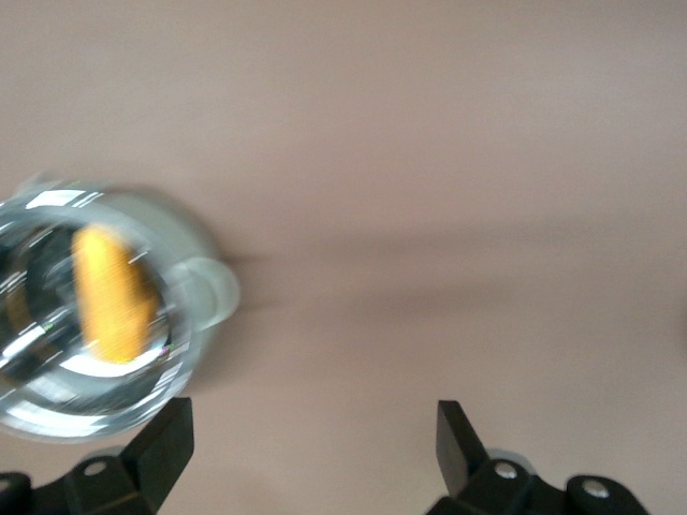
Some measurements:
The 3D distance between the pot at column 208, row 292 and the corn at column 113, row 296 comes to 10 cm.
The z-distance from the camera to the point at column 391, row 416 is 59 cm.
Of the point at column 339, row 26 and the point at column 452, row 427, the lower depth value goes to the point at column 452, row 427.
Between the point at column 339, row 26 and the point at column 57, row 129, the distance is 34 cm.
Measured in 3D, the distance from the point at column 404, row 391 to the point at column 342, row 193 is 29 cm.
